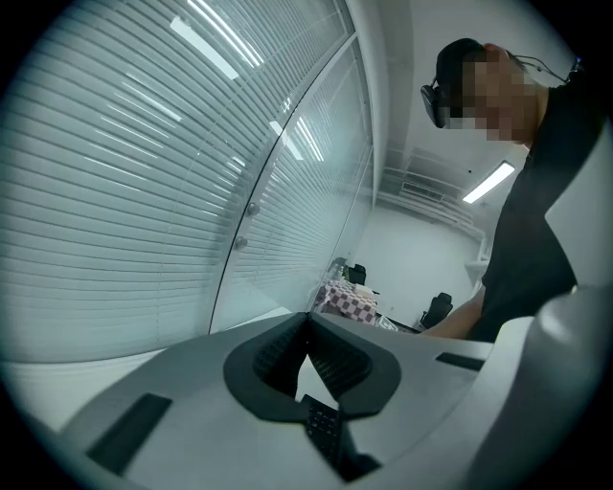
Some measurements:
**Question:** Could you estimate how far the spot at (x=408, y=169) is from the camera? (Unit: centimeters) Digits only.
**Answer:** 322

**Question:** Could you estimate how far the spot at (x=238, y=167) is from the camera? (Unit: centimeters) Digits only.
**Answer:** 32

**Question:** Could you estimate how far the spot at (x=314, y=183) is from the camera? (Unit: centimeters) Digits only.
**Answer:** 69

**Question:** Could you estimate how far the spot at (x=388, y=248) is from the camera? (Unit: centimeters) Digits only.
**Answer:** 381

